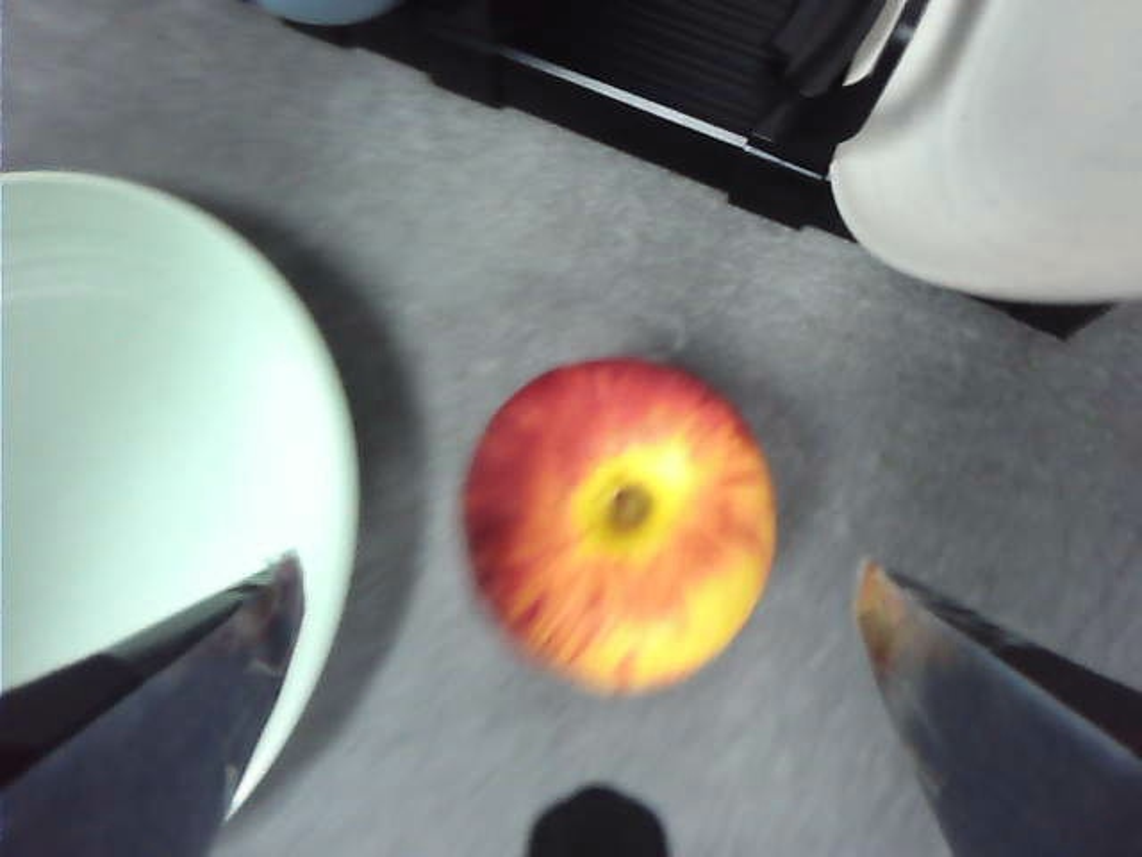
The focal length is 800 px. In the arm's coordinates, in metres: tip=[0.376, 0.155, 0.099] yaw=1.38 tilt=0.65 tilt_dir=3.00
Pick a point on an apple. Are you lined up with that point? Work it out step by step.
Apple: at (620, 525)
Where the gripper would land if lowered vertically: (587, 591)
Error right in the image ≈ 0.006 m
Error up in the image ≈ 0.012 m
Image right, in the arm's axes = (cos(yaw), sin(yaw)) = (cos(1.38), sin(1.38)) = (0.190, 0.982)
Image up, in the arm's axes = (-sin(yaw), cos(yaw)) = (-0.982, 0.190)
Move = error right · image right + error up · image up = 0.006 · (0.190, 0.982) + 0.012 · (-0.982, 0.190) = (-0.011, 0.008) m
Goal = tip + move = (0.376, 0.155) + (-0.011, 0.008) = (0.365, 0.163) m
Length of the move = √((-0.011)² + 0.008²) = 0.014 m
Lined up (within 0.02 m)? 0.014 < 0.02, so yes
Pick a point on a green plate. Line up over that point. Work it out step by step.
Green plate: at (145, 463)
Where the gripper would land if lowered vertically: (587, 591)
Error right in the image ≈ -0.131 m
Error up in the image ≈ 0.040 m
Image right, in the arm's axes = (cos(yaw), sin(yaw)) = (cos(1.38), sin(1.38)) = (0.190, 0.982)
Image up, in the arm's axes = (-sin(yaw), cos(yaw)) = (-0.982, 0.190)
Move = error right · image right + error up · image up = -0.131 · (0.190, 0.982) + 0.040 · (-0.982, 0.190) = (-0.064, -0.121) m
Goal = tip + move = (0.376, 0.155) + (-0.064, -0.121) = (0.312, 0.034) m
Length of the move = √((-0.064)² + (-0.121)²) = 0.137 m
Lined up already (within 0.02 m)? 0.137 ≥ 0.02, so no
